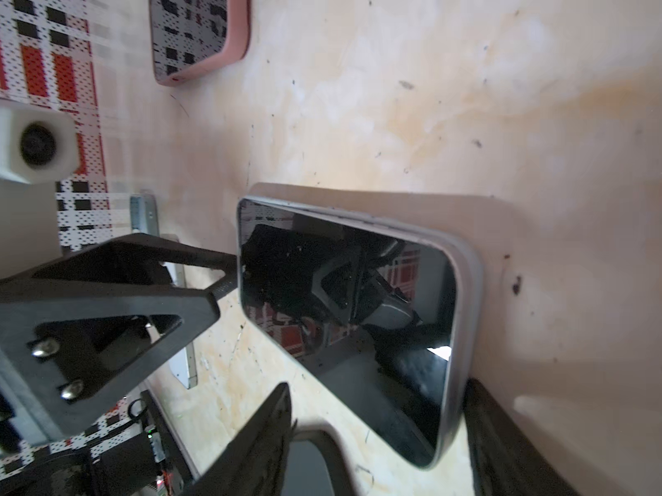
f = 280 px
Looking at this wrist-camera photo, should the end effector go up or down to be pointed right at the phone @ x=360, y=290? Up.
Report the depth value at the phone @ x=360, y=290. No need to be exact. 11 cm.
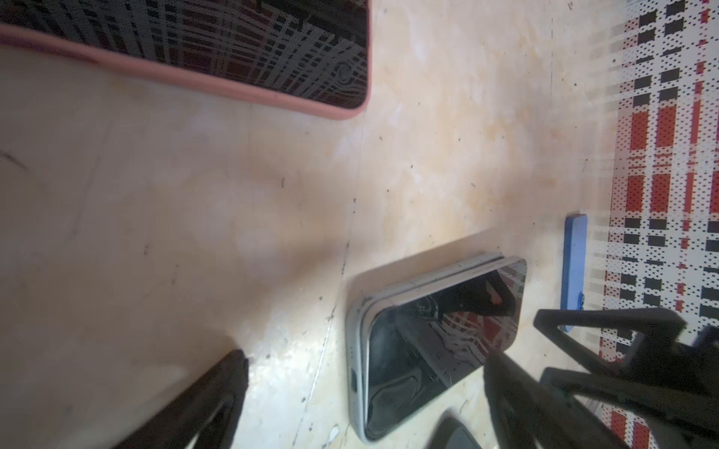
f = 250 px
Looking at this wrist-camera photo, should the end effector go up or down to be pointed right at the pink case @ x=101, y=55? Up.
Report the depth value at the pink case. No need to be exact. 6 cm.
